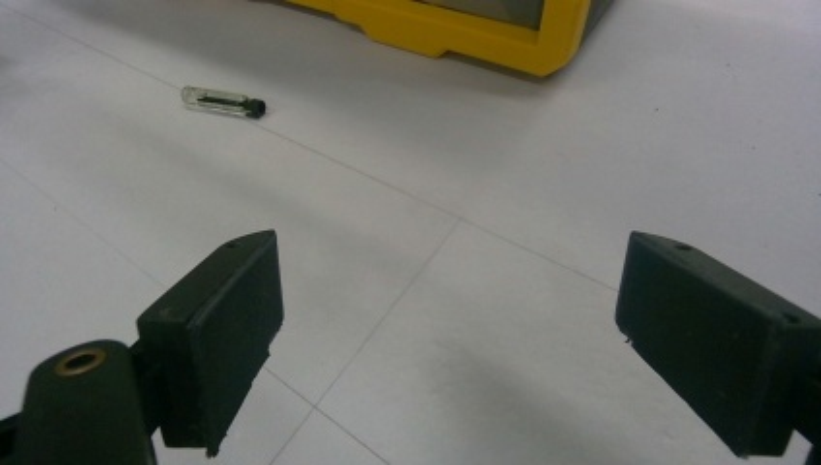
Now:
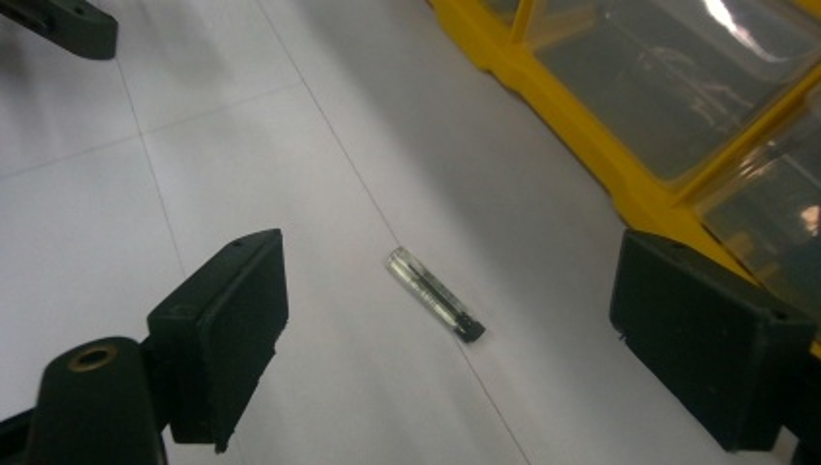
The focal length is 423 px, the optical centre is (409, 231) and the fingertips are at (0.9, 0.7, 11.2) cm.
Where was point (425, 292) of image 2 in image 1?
[215, 107]
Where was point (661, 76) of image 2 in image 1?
out of view
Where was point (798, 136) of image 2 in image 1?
out of view
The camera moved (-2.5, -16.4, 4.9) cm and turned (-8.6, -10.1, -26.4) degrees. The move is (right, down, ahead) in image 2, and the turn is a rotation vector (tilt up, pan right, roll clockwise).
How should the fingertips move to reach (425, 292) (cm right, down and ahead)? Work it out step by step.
Same point in image 1: (215, 107)
Lens distortion: small
With the camera's turn undone = (215, 107) rotated by (8.6, 10.1, 26.4) degrees = (376, -15)
Disparity in y = -15 − 292 = -307 px
Pixels from centre = -15 − 231 = -246 px
Depth = (focal length × move down − pixels from centre × move ahead) ÷ disparity = (423 × (-16.4) − (-246) × 4.9) ÷ (-307) = (-6937.2 − (-1205.4)) ÷ (-307) = -5731.8 ÷ (-307) = 18.7 cm
Right of the camera = (x − centre x) × depth ÷ focal length = (425 − 409) × 18.7 ÷ 423 = 0.7 cm
Down from the camera = (y − centre y) × depth ÷ focal length = (292 − 231) × 18.7 ÷ 423 = 2.7 cm
From the fingertips = (right, down, depth) − fingertips = (0.7, 2.7, 18.7) − (0.9, 0.7, 11.2) = (-0.2, 2.0, 7.5) cm
Would the fingertips close on that exact spot? no
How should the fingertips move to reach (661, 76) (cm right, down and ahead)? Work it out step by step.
Same point in image 1: out of view, so can't triangulate
Depth by eye ≈ 16.9 cm
Right of the camera ≈ 10.2 cm
Down from the camera ≈ -6.3 cm
From the fingertips = (right, down, depth) − fingertips = (10.2, -6.3, 16.9) − (0.9, 0.7, 11.2) = (9.3, -7.0, 5.7) cm
Would the fingertips close on that exact spot? no
